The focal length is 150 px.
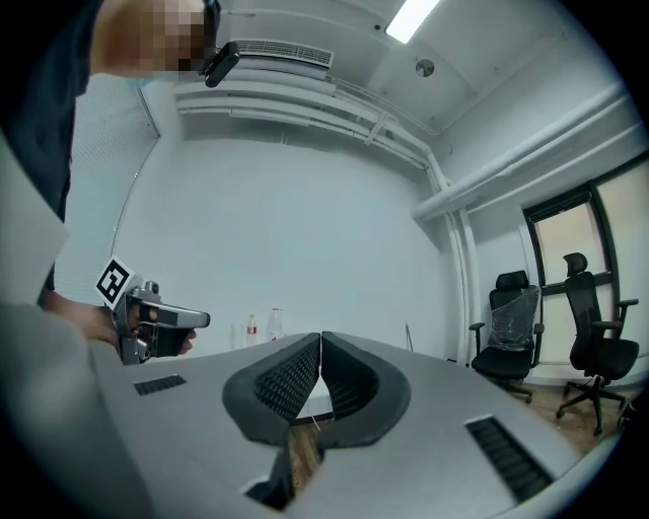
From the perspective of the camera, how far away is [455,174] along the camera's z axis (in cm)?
141.2

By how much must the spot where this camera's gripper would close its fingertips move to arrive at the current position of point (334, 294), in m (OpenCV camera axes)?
(0.089, 0.262, 1.134)

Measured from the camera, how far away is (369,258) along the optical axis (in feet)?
4.68

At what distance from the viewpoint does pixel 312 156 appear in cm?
149.7

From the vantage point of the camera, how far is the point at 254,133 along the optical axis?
1338mm

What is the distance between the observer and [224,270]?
1.00 m

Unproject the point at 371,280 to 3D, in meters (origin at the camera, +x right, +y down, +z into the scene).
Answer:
(0.443, 0.223, 1.385)

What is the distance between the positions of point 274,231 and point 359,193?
1.00 meters

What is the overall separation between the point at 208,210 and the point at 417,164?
247.8cm

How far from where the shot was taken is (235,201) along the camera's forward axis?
114.0 centimetres

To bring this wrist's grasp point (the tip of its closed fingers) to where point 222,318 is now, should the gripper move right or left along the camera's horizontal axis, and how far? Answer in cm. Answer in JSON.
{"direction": "left", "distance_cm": 70.8}

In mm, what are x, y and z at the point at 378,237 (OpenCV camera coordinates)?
(562, -193, 1520)

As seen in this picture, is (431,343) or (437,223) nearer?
(431,343)

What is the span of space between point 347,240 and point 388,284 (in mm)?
603

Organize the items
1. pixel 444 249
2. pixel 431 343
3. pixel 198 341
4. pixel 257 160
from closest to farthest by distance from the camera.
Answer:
pixel 198 341, pixel 257 160, pixel 431 343, pixel 444 249

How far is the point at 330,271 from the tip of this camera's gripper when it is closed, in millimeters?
1171

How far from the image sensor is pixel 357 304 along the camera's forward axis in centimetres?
128.9

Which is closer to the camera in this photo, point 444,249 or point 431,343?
point 431,343

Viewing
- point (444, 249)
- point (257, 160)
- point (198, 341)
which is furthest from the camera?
point (444, 249)

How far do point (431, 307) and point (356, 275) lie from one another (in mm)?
1123

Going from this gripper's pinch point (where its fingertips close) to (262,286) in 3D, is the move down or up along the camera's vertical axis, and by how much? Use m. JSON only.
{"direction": "down", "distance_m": 0.168}

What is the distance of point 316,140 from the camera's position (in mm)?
1579

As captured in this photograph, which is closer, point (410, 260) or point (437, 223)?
point (410, 260)

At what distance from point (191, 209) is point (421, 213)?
2.41m

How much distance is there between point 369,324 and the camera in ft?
4.20

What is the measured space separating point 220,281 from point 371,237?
137.7 centimetres

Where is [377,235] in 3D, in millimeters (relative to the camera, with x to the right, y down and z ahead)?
(553, -215, 1524)
